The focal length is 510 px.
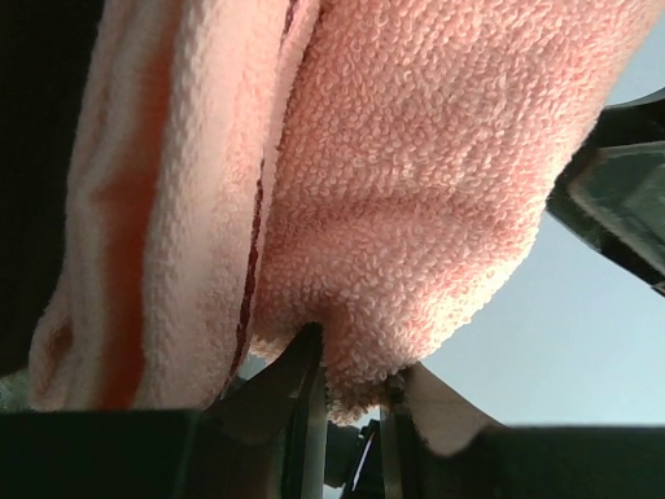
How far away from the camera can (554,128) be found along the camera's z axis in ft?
0.336

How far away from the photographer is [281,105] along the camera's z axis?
11.4 centimetres

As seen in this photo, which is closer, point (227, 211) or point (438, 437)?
point (438, 437)

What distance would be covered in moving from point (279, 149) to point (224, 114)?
0.026 m

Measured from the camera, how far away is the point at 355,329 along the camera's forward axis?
112 mm

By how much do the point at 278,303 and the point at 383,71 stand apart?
58 mm

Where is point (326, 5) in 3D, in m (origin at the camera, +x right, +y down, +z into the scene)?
(-0.001, -0.051, 0.108)

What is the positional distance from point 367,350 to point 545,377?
710 millimetres

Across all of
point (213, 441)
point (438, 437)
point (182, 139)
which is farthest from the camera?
point (182, 139)

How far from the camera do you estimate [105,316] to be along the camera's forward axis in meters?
0.099

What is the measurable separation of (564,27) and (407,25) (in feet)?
0.100

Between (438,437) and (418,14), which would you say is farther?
(418,14)

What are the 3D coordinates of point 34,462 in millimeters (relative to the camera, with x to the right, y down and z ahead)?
(-19, 14, 33)

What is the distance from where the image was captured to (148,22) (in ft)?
0.270

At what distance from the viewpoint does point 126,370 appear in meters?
0.104

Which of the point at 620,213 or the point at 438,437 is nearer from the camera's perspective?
the point at 438,437

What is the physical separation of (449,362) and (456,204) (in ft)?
2.302

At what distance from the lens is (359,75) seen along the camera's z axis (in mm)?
108

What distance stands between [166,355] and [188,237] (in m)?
0.025

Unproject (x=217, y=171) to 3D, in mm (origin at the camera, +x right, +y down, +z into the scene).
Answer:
(-22, -15, 98)

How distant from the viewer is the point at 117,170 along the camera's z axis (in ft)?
0.294

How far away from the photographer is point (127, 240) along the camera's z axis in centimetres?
9.6

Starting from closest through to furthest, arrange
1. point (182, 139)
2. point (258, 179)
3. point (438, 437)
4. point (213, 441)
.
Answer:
point (213, 441) → point (438, 437) → point (182, 139) → point (258, 179)
